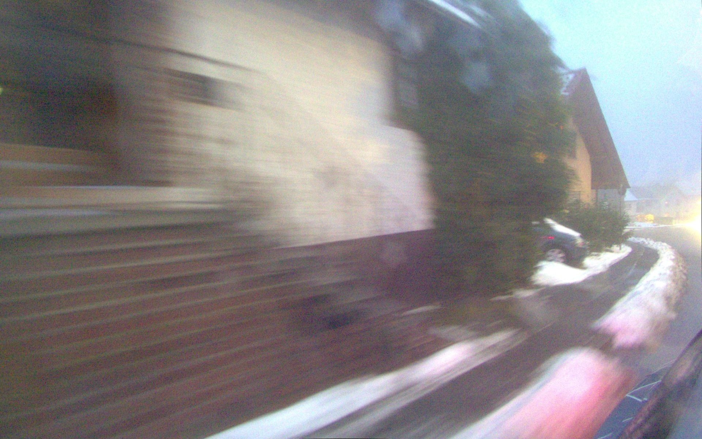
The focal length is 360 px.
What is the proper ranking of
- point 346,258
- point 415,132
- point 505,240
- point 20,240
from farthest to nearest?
1. point 505,240
2. point 415,132
3. point 346,258
4. point 20,240

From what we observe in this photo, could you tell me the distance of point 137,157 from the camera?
3.33 meters

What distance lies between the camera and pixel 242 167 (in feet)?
11.8

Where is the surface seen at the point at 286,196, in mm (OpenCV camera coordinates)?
(-644, -199, 3931)

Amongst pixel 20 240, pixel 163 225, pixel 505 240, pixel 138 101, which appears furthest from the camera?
pixel 505 240

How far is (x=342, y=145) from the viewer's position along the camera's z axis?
441cm

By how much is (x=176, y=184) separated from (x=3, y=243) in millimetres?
1635

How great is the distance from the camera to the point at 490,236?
17.4 feet

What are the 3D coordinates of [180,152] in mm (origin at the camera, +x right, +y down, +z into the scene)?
(-1477, -542, 3233)

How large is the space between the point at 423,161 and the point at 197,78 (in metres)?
3.92

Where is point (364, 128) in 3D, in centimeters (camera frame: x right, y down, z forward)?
(23, -106, 460)

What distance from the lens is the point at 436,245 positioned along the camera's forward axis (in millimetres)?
5388

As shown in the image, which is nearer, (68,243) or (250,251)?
(68,243)

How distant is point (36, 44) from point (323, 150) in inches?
108

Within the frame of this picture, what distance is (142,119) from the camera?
3.25 metres

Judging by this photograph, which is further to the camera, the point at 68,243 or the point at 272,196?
the point at 272,196

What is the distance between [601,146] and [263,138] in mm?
19966

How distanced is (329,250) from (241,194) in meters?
1.17

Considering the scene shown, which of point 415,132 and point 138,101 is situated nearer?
point 138,101

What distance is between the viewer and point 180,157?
10.6ft

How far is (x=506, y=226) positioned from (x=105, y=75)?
5.24 m

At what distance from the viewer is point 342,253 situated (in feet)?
14.2

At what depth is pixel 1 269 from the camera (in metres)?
1.59
